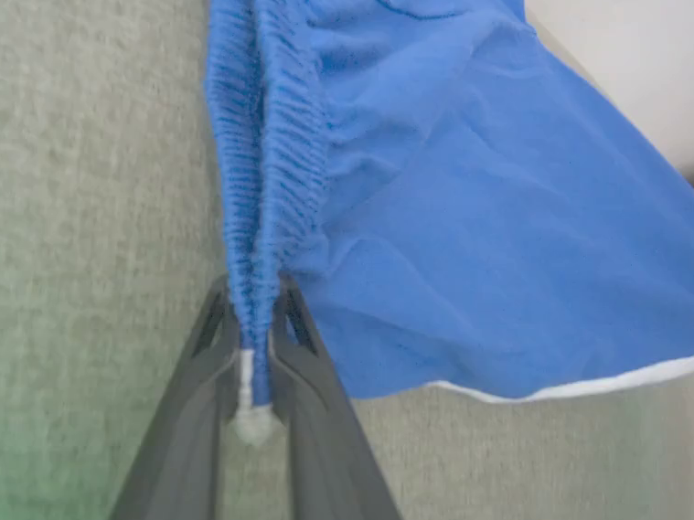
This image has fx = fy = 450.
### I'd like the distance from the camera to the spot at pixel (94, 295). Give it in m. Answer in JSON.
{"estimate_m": 0.090}

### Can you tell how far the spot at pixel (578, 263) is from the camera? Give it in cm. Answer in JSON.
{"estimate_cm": 22.4}

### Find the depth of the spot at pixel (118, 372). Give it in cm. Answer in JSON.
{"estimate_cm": 9.2}

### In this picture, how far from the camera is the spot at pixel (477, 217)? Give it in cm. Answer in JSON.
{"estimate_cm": 19.1}

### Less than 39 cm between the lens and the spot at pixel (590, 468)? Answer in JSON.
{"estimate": true}

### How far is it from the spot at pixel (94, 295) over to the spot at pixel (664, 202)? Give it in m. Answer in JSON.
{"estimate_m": 0.275}

